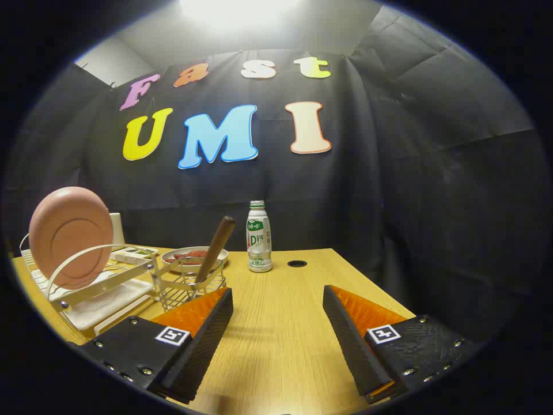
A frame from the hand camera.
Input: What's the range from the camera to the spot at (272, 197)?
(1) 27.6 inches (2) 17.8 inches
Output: 1
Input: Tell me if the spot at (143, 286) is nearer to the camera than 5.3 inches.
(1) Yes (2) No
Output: 2
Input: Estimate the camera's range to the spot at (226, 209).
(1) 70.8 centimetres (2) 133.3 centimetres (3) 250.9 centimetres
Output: 1
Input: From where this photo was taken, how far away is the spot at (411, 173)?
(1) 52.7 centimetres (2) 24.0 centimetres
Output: 1
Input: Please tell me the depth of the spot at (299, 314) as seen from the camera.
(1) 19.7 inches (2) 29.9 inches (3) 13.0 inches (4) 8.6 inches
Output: 4
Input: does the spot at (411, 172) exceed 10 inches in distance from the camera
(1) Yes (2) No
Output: 1
